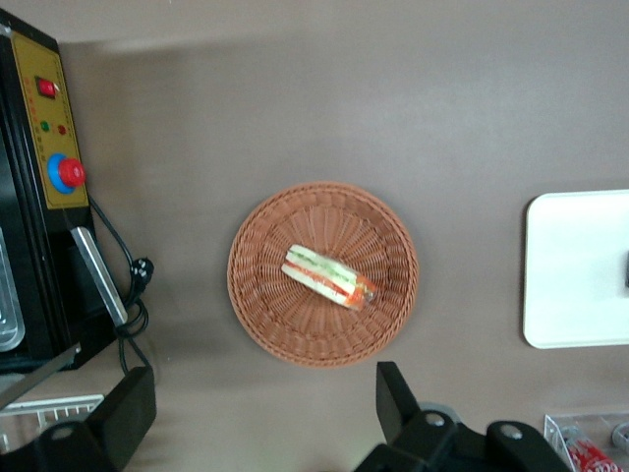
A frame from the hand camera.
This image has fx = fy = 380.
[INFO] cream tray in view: 1.
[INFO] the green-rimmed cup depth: Not in view.
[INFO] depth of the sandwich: 535 mm.
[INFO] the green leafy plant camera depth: No green leafy plant visible.
